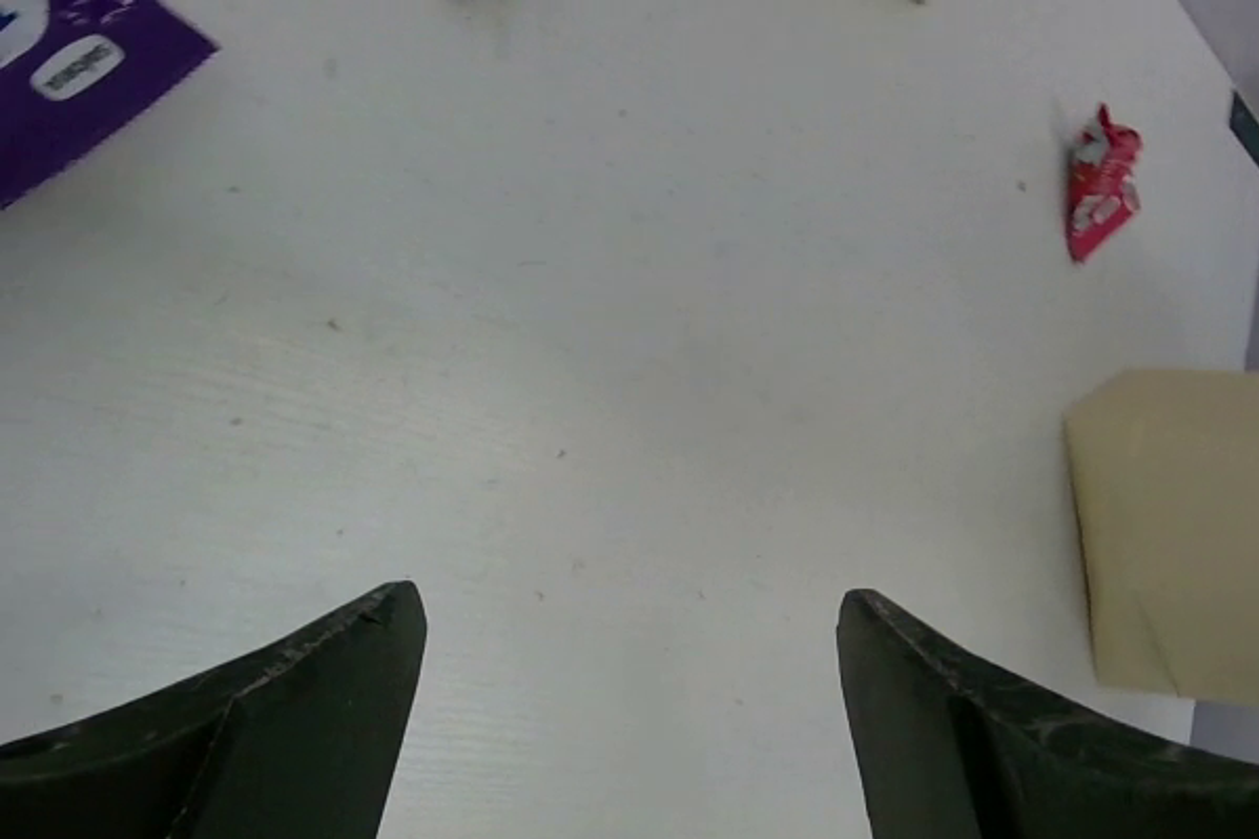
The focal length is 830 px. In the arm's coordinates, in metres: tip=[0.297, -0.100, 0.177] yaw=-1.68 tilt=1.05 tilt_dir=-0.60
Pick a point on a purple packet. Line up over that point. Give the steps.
Purple packet: at (85, 74)
Going straight down, the gripper lands at: (341, 555)
Error right in the picture ~ -0.072 m
Error up in the picture ~ 0.130 m
Picture right, in the arm's axes = (cos(yaw), sin(yaw)) = (cos(-1.68), sin(-1.68)) = (-0.109, -0.994)
Picture up, in the arm's axes = (-sin(yaw), cos(yaw)) = (0.994, -0.109)
Move = error right * picture right + error up * picture up = -0.072 * (-0.109, -0.994) + 0.130 * (0.994, -0.109) = (0.137, 0.057) m
Goal = tip + move = (0.297, -0.100) + (0.137, 0.057) = (0.434, -0.043) m
Length of the move = sqrt(0.137**2 + 0.057**2) = 0.148 m
Lined up to begin with (within 0.02 m)? 0.148 >= 0.02, so no
